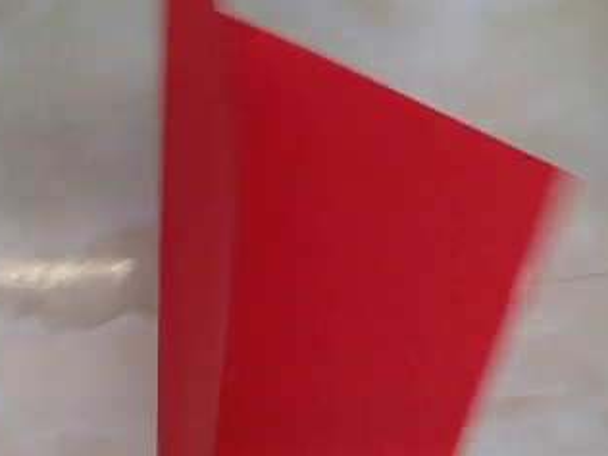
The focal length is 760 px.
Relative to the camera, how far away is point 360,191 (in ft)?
0.667

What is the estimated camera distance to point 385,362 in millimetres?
201

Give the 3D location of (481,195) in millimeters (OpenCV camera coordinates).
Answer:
(48, -9, 216)

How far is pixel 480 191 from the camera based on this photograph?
216 mm

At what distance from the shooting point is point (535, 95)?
0.221 m

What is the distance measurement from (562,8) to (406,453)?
0.130 meters

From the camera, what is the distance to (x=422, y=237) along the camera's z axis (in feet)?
0.683

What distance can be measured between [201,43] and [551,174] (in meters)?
0.104

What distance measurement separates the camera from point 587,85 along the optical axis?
0.224 metres

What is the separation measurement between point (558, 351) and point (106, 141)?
0.138 metres

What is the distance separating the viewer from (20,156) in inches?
7.67

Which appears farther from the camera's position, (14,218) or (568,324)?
(568,324)

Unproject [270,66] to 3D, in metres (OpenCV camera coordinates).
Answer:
(-0.009, -0.043, 0.204)

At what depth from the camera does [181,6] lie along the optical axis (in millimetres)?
203

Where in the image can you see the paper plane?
(343, 337)

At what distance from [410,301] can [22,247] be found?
0.342 feet

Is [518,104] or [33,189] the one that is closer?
[33,189]
